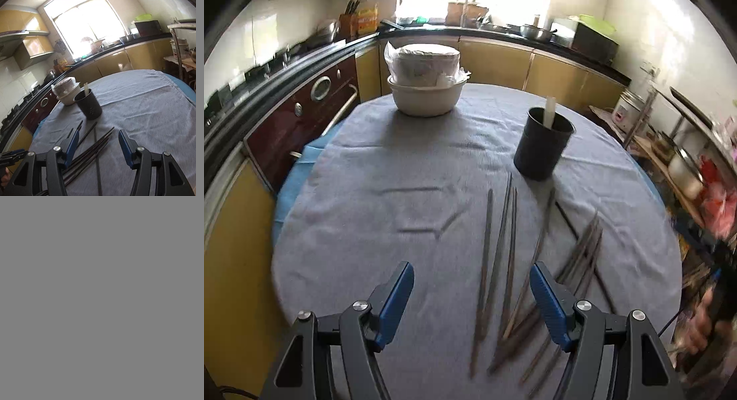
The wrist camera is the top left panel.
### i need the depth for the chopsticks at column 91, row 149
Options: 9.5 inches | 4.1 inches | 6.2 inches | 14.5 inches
9.5 inches

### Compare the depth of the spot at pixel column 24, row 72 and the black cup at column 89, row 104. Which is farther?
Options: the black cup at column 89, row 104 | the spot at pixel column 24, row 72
the spot at pixel column 24, row 72

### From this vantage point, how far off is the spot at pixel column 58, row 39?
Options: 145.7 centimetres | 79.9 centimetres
145.7 centimetres

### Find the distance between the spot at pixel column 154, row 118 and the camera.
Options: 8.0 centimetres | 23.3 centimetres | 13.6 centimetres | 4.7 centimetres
23.3 centimetres

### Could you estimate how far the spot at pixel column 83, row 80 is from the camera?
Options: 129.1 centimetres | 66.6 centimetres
129.1 centimetres

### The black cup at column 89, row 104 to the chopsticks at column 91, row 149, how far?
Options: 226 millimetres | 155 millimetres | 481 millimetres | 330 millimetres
155 millimetres

